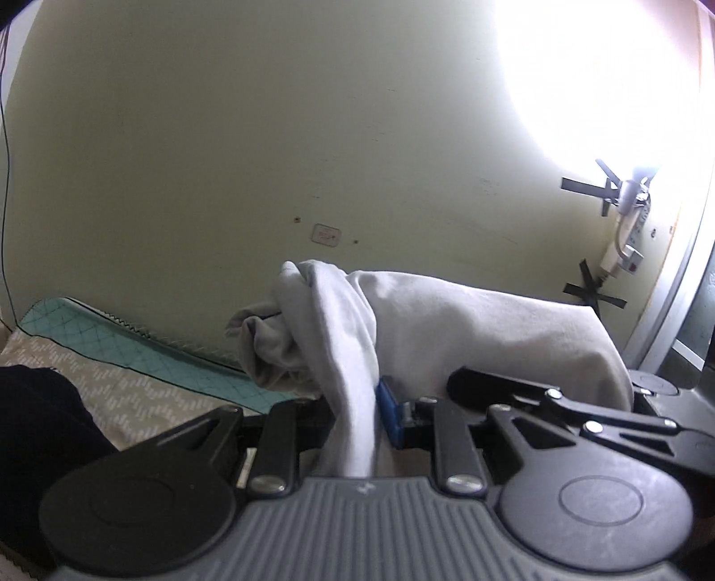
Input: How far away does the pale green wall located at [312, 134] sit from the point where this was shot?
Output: 361 mm.
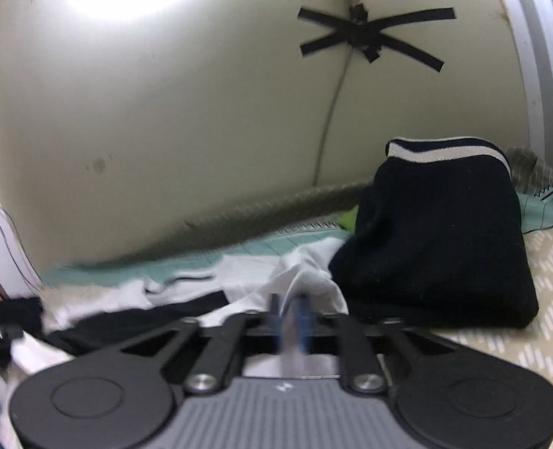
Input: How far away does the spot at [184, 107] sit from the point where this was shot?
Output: 362 mm.
